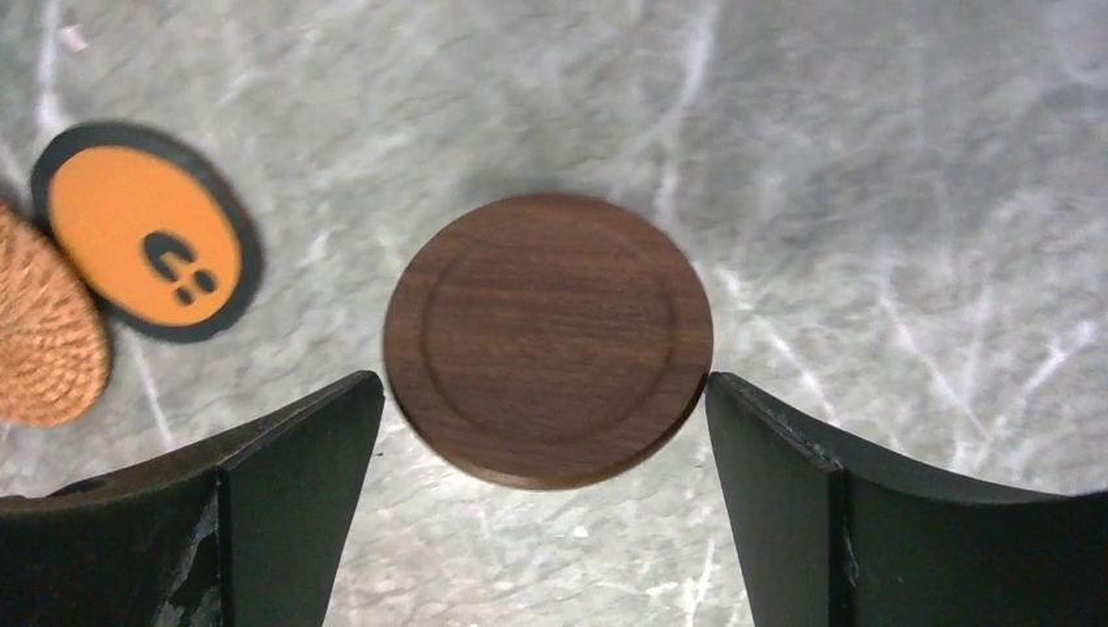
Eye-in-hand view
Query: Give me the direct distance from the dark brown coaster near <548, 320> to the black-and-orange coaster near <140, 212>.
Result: 6.6 inches
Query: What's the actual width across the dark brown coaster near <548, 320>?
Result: 3.2 inches
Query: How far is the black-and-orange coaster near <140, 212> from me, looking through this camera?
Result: 8.1 inches
